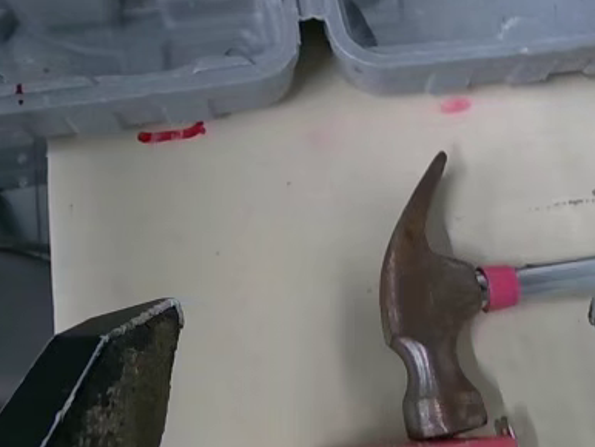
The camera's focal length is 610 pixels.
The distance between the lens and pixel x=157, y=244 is 17.2 centimeters.
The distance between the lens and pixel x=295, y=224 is 17.4 centimeters.
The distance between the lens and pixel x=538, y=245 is 17.2 centimeters.
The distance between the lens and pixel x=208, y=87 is 16.7 centimeters.
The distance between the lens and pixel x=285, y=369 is 15.8 centimeters.
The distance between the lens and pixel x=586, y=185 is 17.9 centimeters.
